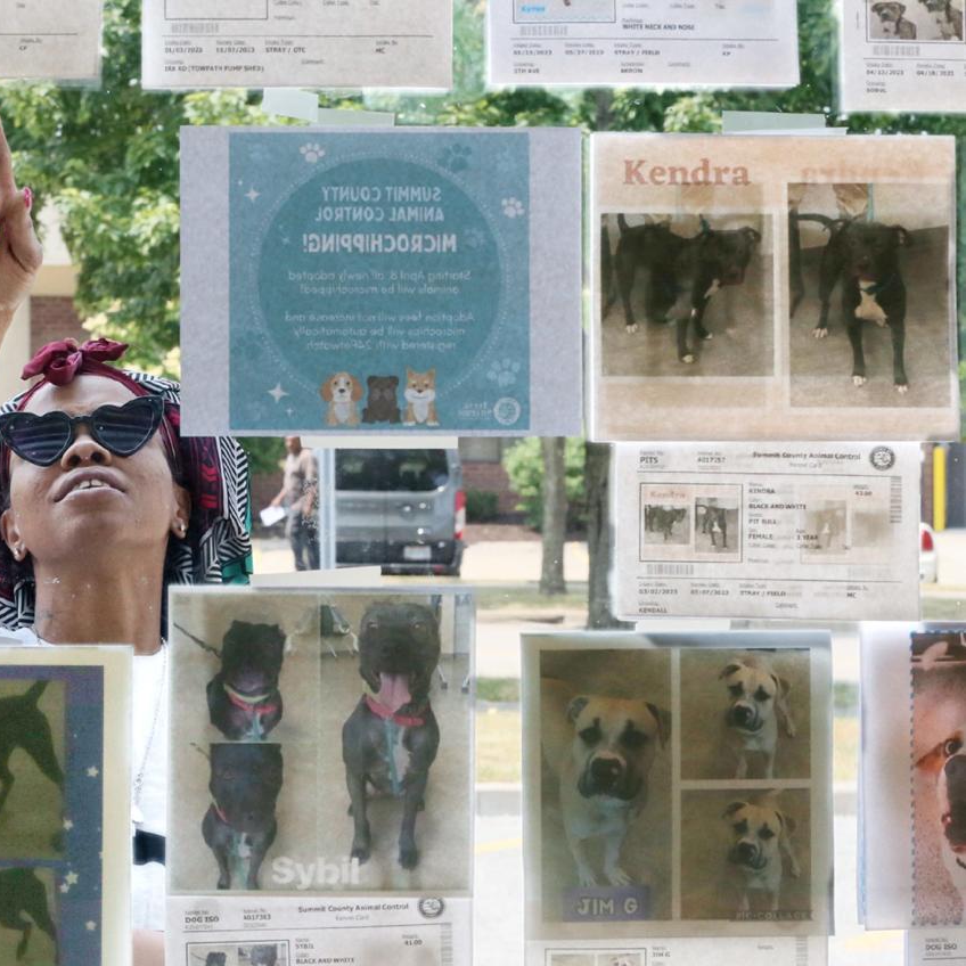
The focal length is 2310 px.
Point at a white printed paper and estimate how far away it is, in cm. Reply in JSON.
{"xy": [678, 786], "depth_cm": 167.4}
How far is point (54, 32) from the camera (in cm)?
165.4
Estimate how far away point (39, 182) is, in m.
1.716
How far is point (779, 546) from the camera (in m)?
1.664
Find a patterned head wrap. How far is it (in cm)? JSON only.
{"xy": [189, 467], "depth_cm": 178.8}
